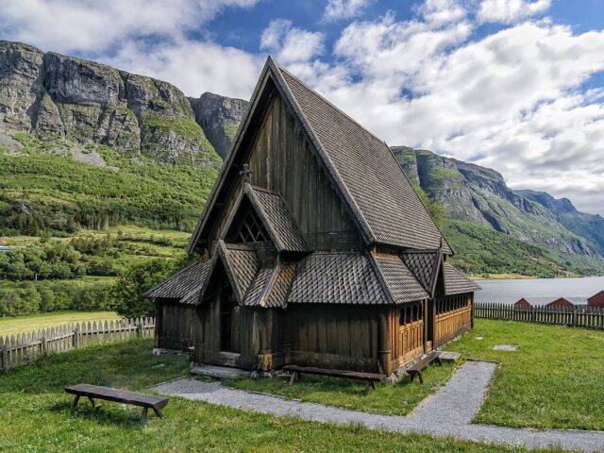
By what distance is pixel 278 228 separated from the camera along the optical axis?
14.9 m

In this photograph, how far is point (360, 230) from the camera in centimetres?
1426

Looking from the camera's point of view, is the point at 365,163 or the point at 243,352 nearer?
the point at 243,352

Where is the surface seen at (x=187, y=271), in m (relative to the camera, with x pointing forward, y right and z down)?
(19.17, -5.23, 2.05)

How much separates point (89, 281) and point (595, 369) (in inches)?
2569

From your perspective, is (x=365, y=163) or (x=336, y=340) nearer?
(x=336, y=340)

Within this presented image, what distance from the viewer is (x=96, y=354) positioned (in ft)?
59.2

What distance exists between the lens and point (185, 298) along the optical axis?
53.0 feet

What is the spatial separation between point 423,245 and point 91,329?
16.2 m

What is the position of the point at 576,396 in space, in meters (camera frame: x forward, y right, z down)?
(11.20, 7.30, 4.54)

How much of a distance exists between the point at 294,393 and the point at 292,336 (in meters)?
2.63

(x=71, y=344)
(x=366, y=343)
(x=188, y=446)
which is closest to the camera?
(x=188, y=446)

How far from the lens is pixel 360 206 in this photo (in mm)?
14828

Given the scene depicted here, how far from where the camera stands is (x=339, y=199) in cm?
1498

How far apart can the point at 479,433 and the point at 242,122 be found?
13.1 metres

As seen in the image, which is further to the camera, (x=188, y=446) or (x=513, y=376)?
(x=513, y=376)

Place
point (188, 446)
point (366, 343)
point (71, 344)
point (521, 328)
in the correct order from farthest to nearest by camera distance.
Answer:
point (521, 328)
point (71, 344)
point (366, 343)
point (188, 446)

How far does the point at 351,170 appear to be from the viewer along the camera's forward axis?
16.8 metres

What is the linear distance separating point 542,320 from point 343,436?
25.5 meters

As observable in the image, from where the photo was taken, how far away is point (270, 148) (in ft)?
55.6

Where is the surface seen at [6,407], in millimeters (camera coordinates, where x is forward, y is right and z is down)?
(10547, -7426, 4536)

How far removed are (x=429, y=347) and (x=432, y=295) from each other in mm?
2924

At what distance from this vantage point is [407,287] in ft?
47.1
